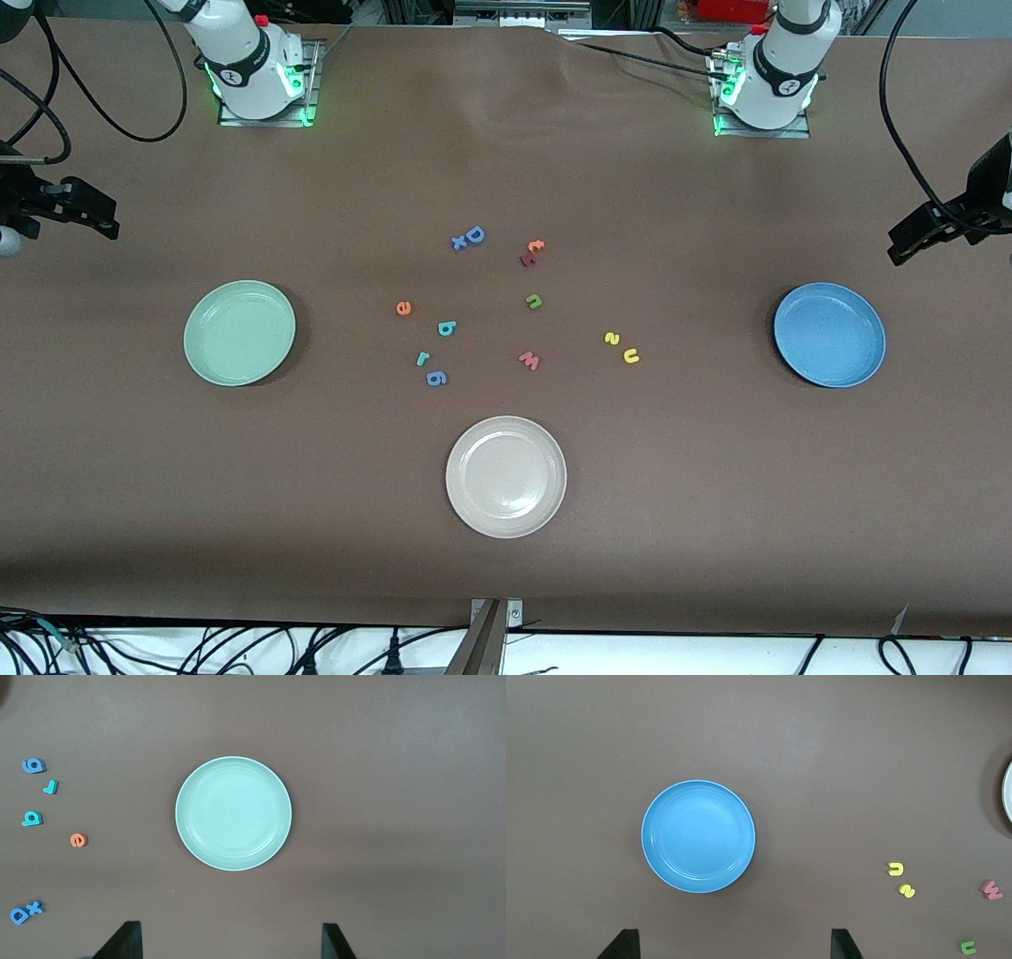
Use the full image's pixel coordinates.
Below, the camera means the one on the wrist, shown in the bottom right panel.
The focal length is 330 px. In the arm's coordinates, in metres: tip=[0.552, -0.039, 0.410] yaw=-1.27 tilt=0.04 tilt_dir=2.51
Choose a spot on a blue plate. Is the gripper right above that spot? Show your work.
Blue plate: pixel (700, 836)
Spot straight below the gripper: (758, 822)
Offset right in the image ≈ -0.105 m
Offset up in the image ≈ -0.024 m
Image right, in the arm's axes = (cos(yaw), sin(yaw)) = (cos(-1.27), sin(-1.27)) = (0.296, -0.955)
Image up, in the arm's axes = (-sin(yaw), cos(yaw)) = (0.955, 0.296)
Move = offset right * image right + offset up * image up = -0.105 * (0.296, -0.955) + (-0.024) * (0.955, 0.296) = (-0.054, 0.093) m
Goal = tip + move = (0.552, -0.039) + (-0.054, 0.093) = (0.498, 0.054) m
Distance to move = sqrt((-0.054)^2 + 0.093^2) = 0.108 m
Lined up (within 0.02 m)? 0.108 >= 0.02, so no
